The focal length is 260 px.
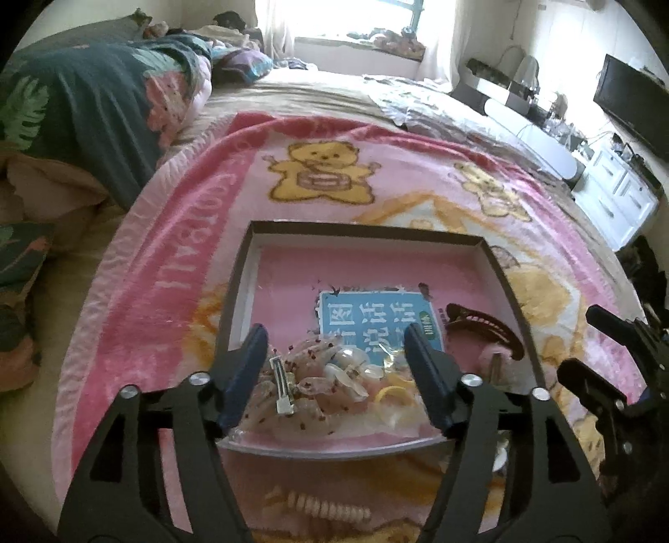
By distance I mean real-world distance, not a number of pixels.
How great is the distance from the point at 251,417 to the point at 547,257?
0.531 m

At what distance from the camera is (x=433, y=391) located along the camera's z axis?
76mm

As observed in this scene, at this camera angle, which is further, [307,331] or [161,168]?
[161,168]

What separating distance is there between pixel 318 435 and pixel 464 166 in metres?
0.613

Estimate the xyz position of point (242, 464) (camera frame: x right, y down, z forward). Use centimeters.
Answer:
(-7.1, 15.4, 14.7)

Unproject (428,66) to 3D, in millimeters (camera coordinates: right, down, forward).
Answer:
(974, -2055, 1916)

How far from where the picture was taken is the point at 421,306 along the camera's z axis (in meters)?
0.263

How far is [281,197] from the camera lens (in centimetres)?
35.6

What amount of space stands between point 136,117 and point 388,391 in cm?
44.4

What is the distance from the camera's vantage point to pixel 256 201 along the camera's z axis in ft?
1.131

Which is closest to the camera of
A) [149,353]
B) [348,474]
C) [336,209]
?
[348,474]

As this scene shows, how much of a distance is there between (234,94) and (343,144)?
60.3 cm

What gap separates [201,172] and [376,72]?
101.12 inches

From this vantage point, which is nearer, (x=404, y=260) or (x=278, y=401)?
(x=278, y=401)

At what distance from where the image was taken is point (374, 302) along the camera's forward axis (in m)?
0.260

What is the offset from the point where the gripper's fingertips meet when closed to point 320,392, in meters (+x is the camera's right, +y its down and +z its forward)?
(-0.010, 0.058, 0.042)

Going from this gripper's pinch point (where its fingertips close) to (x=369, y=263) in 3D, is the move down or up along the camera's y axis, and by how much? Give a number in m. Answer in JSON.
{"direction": "up", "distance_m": 0.038}

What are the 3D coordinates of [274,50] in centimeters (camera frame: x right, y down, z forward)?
(-53.2, -194.7, 167.3)

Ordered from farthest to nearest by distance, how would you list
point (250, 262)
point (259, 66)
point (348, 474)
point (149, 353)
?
1. point (259, 66)
2. point (250, 262)
3. point (149, 353)
4. point (348, 474)

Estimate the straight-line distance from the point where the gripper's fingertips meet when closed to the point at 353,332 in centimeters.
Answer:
11.0

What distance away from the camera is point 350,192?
0.384m

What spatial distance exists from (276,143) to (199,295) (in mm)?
353

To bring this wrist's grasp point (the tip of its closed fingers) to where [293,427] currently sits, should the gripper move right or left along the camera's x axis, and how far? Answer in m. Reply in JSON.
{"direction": "left", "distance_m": 0.029}

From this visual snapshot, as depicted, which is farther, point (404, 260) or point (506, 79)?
point (506, 79)

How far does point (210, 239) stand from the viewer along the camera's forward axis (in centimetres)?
29.2

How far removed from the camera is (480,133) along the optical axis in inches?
31.41

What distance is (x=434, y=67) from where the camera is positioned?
1896 mm
